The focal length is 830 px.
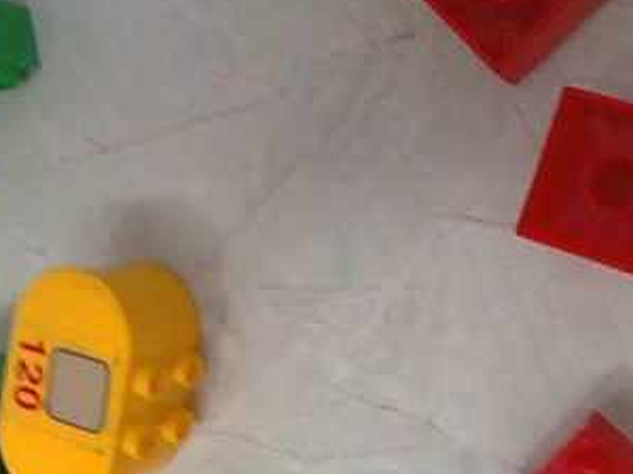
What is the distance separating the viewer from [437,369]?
0.20 m

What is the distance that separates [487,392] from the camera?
0.20m

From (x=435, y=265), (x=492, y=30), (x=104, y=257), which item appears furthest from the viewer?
(x=104, y=257)

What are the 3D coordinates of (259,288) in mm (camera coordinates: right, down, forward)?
(-15, 14, 222)

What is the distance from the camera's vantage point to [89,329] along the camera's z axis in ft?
0.68

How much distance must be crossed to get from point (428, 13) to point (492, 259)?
0.06 meters

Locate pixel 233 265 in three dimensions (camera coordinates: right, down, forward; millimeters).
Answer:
(-22, 8, 225)

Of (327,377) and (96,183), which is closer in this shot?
(327,377)

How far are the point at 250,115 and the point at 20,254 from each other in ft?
0.30

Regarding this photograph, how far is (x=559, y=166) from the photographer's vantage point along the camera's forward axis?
16.8cm

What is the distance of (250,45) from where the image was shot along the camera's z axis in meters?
0.22

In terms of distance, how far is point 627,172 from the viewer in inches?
6.41

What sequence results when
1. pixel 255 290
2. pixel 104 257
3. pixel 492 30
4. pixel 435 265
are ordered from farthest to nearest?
pixel 104 257 > pixel 255 290 > pixel 435 265 > pixel 492 30

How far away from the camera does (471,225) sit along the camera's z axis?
19.7cm

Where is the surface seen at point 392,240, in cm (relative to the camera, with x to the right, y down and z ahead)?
(1.9, 0.1, 20.5)

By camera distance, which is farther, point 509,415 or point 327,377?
point 327,377

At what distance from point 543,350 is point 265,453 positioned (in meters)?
0.08

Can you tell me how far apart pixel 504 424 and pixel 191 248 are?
9.6 centimetres

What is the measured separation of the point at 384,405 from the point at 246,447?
0.04 meters

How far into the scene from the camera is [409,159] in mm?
203

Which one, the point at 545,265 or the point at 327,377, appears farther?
the point at 327,377

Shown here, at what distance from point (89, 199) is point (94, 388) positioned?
0.208 feet

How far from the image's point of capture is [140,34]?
0.24 metres
